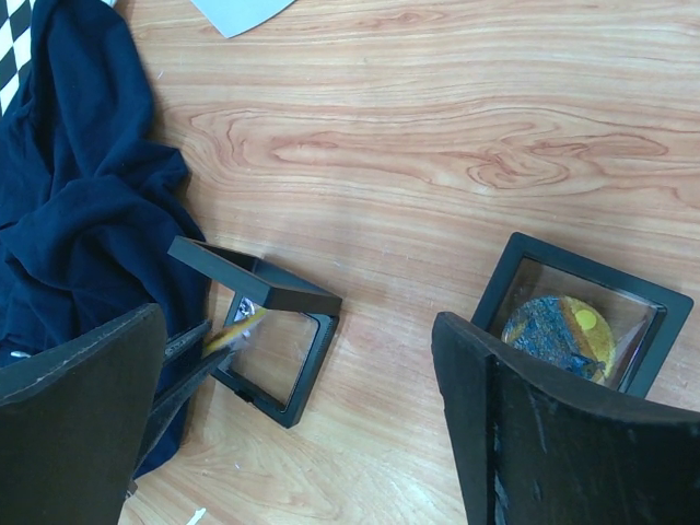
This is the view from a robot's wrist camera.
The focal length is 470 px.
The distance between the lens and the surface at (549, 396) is 80 millimeters.
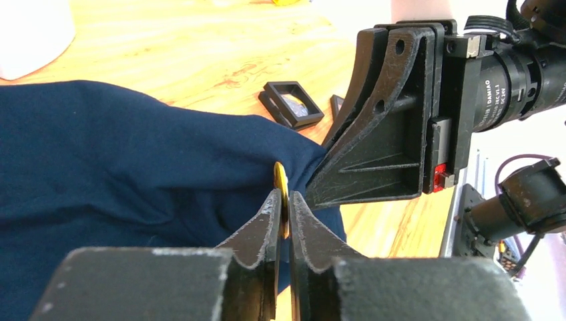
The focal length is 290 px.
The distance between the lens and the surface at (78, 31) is 303 millimeters.
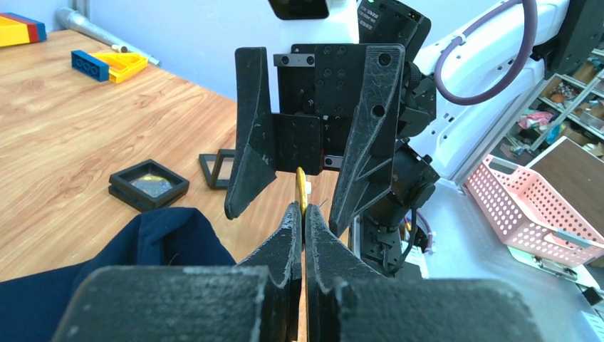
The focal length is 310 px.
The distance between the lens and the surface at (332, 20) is 216 millimeters.
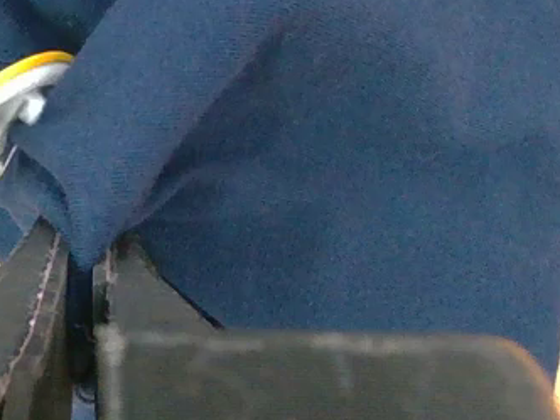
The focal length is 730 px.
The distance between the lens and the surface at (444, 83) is 176 millimeters.
